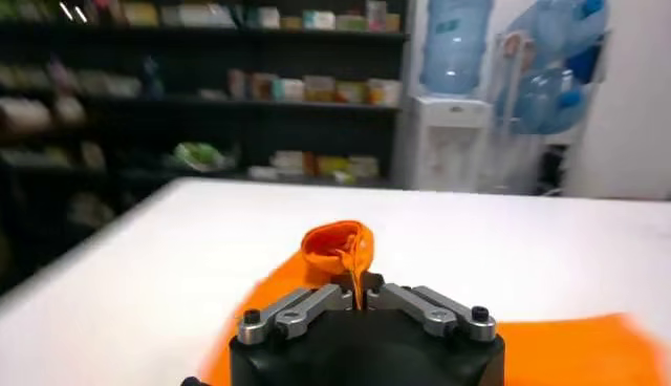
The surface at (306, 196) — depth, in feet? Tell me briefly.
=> The camera is 2.1 ft from the surface at (306, 196).
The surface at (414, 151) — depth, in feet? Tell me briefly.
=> The camera is 5.2 ft from the surface at (414, 151).
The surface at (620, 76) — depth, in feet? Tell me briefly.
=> The camera is 5.8 ft from the surface at (620, 76).
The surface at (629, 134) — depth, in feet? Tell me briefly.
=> The camera is 6.1 ft from the surface at (629, 134).
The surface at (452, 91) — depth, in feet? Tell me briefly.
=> The camera is 5.0 ft from the surface at (452, 91).
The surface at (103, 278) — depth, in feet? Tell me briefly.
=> The camera is 1.3 ft from the surface at (103, 278).
